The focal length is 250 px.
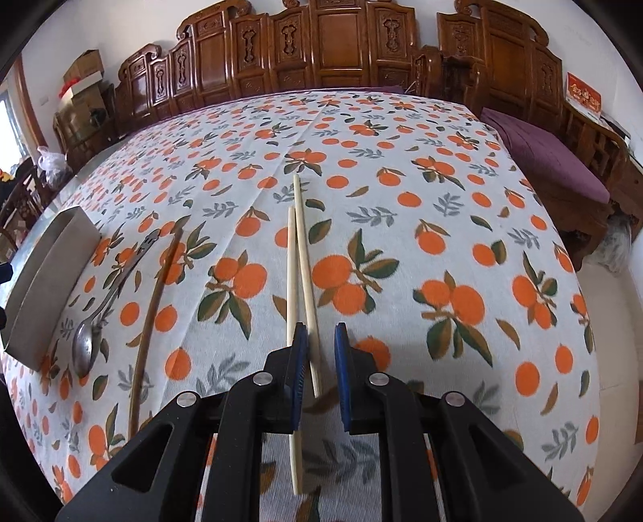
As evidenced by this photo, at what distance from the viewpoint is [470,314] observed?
5.05 inches

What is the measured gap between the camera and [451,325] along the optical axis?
126 millimetres

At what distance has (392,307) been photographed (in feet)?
0.454

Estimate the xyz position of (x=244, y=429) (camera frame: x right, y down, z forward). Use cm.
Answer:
(-2.1, 4.4, 5.6)

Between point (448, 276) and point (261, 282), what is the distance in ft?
0.401

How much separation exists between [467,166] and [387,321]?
0.219 m

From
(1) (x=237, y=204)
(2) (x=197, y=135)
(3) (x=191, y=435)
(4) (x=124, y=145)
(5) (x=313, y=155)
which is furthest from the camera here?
(4) (x=124, y=145)

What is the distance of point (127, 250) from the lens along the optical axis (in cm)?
20.0

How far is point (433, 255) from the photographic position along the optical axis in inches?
6.20

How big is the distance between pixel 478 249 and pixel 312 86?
1.176 m

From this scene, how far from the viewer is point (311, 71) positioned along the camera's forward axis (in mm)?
889

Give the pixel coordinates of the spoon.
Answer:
(86, 345)

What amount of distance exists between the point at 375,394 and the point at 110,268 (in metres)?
0.264

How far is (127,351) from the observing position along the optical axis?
132mm

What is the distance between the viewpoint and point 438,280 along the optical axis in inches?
5.73

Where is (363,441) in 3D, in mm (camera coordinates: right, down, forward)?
(20, 81, 96)

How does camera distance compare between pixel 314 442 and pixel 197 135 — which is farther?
pixel 197 135

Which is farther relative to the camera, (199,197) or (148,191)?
(148,191)
